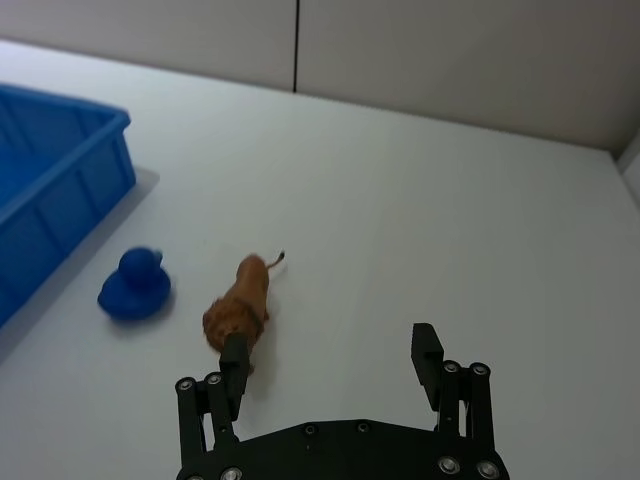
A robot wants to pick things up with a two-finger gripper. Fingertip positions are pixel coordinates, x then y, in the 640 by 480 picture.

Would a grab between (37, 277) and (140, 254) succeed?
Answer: No

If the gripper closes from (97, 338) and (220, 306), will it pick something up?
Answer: No

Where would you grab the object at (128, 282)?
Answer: [[74, 305], [192, 276]]

